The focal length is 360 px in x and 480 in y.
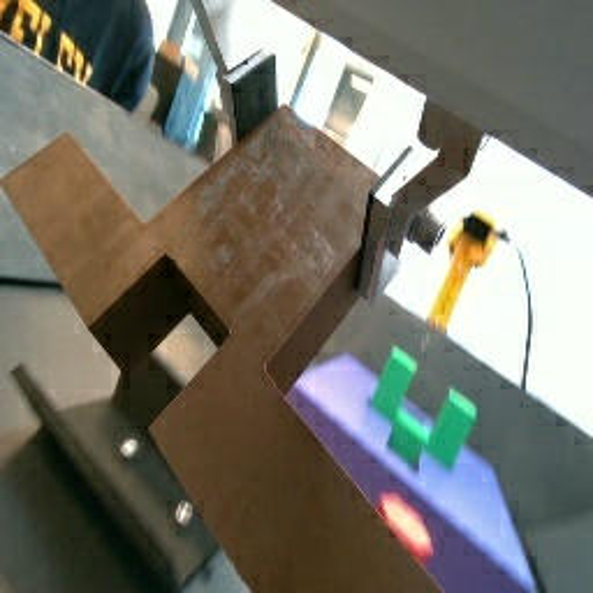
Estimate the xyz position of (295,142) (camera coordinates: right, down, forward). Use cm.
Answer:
(0.2, -4.5, 14.2)

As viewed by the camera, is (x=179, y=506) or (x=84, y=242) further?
(x=179, y=506)

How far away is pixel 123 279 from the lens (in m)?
0.117

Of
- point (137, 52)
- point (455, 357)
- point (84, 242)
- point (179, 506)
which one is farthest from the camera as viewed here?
point (137, 52)

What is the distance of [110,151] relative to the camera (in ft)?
1.534

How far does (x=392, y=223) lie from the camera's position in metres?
0.113

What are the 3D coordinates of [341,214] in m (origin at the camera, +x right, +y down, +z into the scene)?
(0.018, -0.021, 0.126)

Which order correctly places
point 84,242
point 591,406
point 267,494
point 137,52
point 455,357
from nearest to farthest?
point 267,494
point 84,242
point 455,357
point 137,52
point 591,406

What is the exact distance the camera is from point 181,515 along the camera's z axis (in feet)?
0.701

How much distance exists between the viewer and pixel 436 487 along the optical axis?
0.330m

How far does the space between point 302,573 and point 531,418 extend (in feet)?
1.951

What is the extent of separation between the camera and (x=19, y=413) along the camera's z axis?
22.6 cm

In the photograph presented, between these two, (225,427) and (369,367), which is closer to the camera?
(225,427)

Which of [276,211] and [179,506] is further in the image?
[179,506]

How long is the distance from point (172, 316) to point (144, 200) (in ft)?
1.366

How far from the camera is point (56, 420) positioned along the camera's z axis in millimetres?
184

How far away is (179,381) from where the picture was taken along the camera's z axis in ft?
0.829

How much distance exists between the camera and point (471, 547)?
289mm

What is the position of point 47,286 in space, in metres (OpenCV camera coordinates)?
(-0.242, -0.007, 0.357)

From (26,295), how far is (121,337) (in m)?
0.277

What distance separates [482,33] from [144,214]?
503 millimetres

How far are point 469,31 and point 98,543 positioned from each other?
0.225 metres

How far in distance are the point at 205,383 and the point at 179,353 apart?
0.323 m
